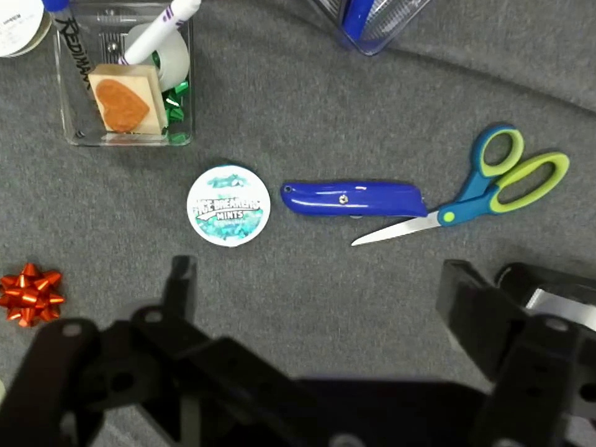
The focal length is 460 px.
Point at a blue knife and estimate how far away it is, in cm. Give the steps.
Pixel: (352, 197)
Opposite edges: (282, 198), (422, 199)
Size in pixels = √((422 − 282)² + (199 − 198)²) = 140 px
True size ≈ 13.2 cm
Distance = focal length × true size ÷ size in pixels = 460 × 13.2 ÷ 140 = 43.4 cm
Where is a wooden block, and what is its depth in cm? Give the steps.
Pixel: (136, 76)
Opposite edges: (120, 65), (135, 132)
Size in pixels = √((135 − 120)² + (132 − 65)²) = 69 px
True size ≈ 5.2 cm
Distance = focal length × true size ÷ size in pixels = 460 × 5.2 ÷ 69 = 34.7 cm
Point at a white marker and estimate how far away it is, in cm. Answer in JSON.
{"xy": [167, 17], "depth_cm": 31.1}
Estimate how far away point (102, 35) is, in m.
0.370
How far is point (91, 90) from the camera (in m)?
0.361
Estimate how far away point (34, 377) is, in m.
0.091
